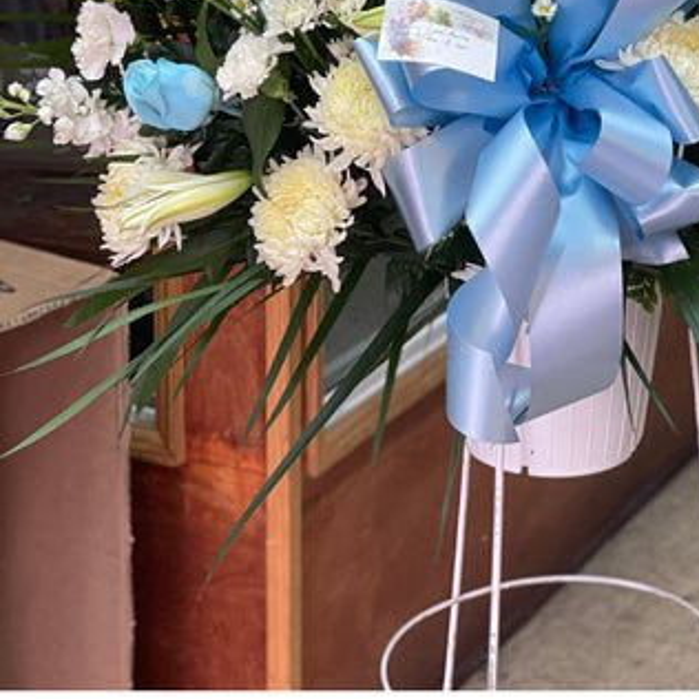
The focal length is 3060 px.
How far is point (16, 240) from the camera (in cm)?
297.9
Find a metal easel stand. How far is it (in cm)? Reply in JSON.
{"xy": [567, 578], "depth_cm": 252.3}
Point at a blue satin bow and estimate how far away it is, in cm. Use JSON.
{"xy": [551, 158], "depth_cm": 213.2}
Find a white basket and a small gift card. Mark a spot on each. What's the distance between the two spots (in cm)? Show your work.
White basket: pixel (587, 419), depth ≈ 229.7 cm
Small gift card: pixel (439, 34), depth ≈ 205.3 cm
Gap across the image ≈ 31.4 cm
Depth gap = 229.7 − 205.3 = 24.4 cm
Straight-line distance = √(gap across the image² + depth gap²) = √(31.4² + 24.4²) = 39.8 cm
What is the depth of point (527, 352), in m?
2.142
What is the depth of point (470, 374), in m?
2.139
